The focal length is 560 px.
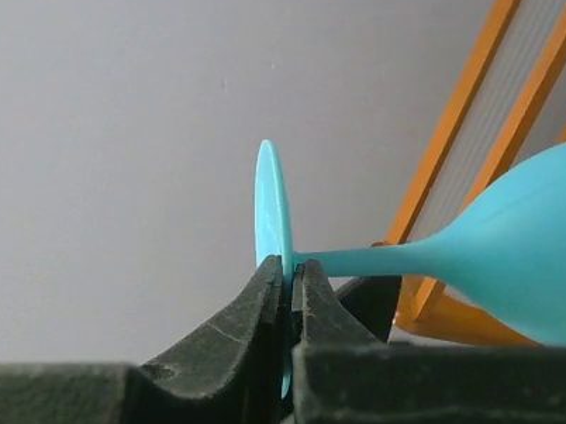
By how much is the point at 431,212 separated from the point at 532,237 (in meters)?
0.29

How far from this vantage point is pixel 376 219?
62.9 cm

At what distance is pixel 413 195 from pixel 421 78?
19.5 centimetres

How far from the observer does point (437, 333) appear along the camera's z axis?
1.303ft

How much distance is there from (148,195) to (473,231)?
0.47 m

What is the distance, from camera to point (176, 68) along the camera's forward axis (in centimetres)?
55.4

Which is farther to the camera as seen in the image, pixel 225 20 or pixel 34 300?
pixel 34 300

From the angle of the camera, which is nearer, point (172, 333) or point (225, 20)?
point (225, 20)

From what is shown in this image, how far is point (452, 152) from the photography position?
41.7cm

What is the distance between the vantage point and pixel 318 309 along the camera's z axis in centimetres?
10.7

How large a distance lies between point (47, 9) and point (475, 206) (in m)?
0.49

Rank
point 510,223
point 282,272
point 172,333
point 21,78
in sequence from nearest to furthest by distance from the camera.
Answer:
point 282,272 < point 510,223 < point 21,78 < point 172,333

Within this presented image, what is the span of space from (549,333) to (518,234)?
31 mm

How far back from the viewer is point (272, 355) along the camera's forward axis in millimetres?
90

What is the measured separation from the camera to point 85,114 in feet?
1.84

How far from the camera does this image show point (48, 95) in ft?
1.81

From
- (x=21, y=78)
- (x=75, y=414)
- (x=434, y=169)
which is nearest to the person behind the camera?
(x=75, y=414)

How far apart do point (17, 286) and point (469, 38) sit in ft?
1.81

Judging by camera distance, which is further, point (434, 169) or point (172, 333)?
point (172, 333)

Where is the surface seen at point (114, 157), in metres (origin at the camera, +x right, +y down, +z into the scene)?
(-0.172, -0.057, 0.577)

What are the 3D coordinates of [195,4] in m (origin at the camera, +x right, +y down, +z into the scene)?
(-0.085, -0.201, 0.537)

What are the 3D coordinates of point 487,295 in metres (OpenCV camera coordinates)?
(0.062, 0.025, 0.164)

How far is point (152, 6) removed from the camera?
534 millimetres
